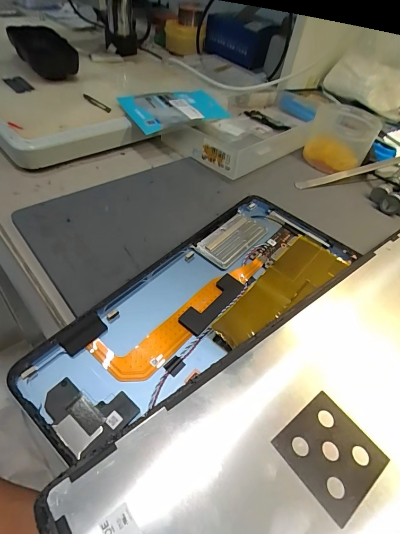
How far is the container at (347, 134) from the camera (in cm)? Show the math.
Endpoints: (354, 106), (325, 173)
True size ≈ 7.7 cm
Size in pixels = √((354 − 325)² + (173 − 106)²) = 73 px
Focal length ≈ 320 px
Depth = focal length × true size / size in pixels = 320 × 7.7 / 73 = 33.8 cm
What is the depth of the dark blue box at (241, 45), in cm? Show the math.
Endpoints: (206, 24), (268, 48)
True size ≈ 11.2 cm
Size in pixels = √((268 − 206)² + (48 − 24)²) = 66 px
Depth = focal length × true size / size in pixels = 320 × 11.2 / 66 = 54.3 cm
